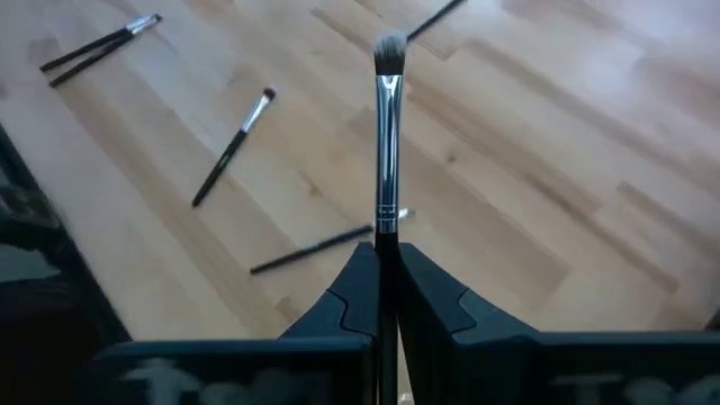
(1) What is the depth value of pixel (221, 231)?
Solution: 311 mm
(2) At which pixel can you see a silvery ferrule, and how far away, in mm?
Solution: (385, 230), 101 mm
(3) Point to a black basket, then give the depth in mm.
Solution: Black basket not visible
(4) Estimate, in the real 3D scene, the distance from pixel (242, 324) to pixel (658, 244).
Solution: 316 mm
